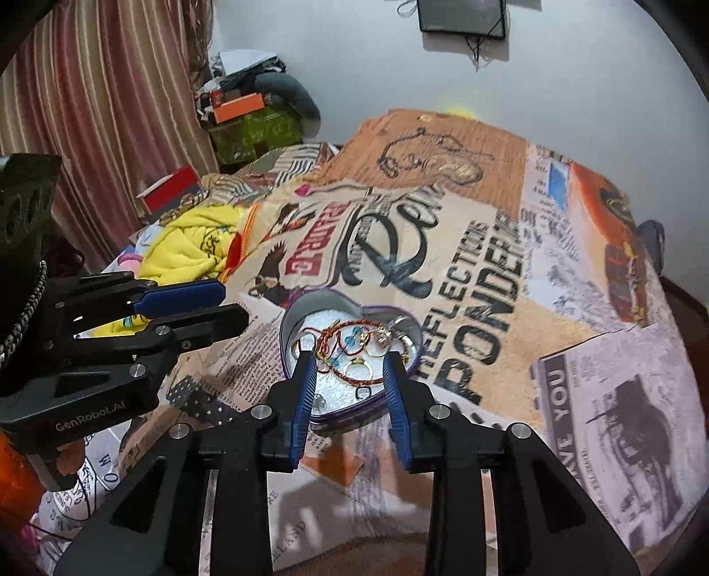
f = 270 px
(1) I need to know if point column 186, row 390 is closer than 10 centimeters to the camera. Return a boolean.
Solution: False
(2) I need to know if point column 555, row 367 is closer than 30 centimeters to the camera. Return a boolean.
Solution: True
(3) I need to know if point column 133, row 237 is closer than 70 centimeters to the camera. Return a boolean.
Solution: False
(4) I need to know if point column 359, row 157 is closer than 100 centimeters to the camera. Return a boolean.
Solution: True
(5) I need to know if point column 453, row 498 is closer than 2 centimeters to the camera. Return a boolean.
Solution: False
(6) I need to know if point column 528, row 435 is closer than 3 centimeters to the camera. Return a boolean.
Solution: False
